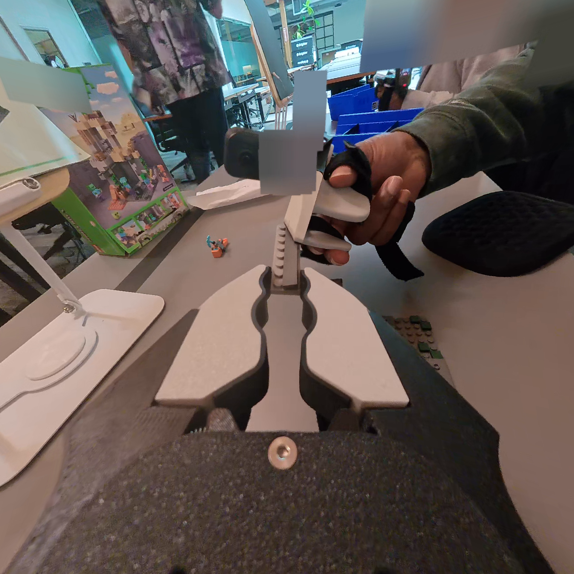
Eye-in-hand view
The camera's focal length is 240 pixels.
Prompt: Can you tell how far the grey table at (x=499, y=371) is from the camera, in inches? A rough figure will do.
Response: ~8 in

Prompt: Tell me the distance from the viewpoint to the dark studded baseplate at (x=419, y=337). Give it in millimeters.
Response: ~228 mm

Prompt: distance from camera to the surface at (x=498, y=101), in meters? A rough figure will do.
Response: ~0.24 m

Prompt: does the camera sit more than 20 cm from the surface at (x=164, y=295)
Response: yes

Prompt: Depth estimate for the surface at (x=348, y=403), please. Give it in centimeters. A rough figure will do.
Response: ~6 cm

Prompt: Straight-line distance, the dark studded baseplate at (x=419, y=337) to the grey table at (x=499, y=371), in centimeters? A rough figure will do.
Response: ~6 cm

